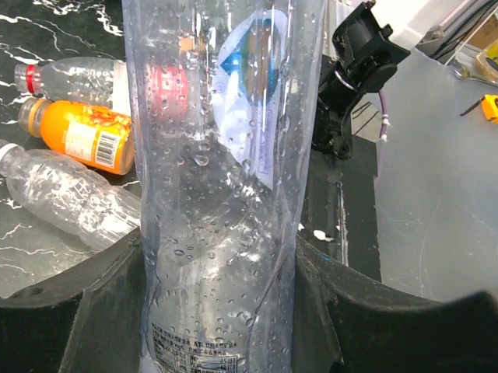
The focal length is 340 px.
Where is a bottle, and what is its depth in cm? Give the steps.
Location: (61, 190)
Opposite edges: (43, 219), (76, 162)
Size in the image = √((76 − 43)² + (219 − 162)²) = 66 px
Physical size ≈ 6.6 cm
Distance from the camera = focal length × physical size ÷ size in the image = 340 × 6.6 ÷ 66 = 34.0 cm
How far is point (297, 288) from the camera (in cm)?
10.1
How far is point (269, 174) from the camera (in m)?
0.084
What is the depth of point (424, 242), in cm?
47.0
